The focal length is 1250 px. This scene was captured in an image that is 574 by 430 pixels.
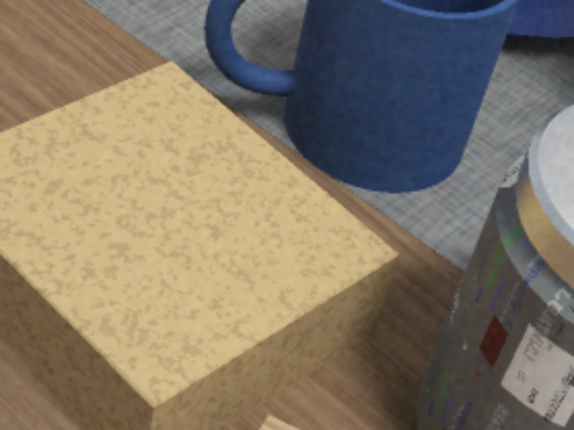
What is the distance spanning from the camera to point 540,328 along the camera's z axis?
12.64 inches

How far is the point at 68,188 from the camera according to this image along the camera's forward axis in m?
0.395

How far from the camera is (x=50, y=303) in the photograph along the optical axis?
1.189 feet

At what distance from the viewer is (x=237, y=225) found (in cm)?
39.6

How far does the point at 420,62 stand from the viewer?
1.430ft

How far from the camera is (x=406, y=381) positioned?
0.415 m

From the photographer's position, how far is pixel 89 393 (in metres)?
0.369

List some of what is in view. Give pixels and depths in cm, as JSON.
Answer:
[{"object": "mug", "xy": [377, 54], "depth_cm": 43.7}]

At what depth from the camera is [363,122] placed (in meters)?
0.458
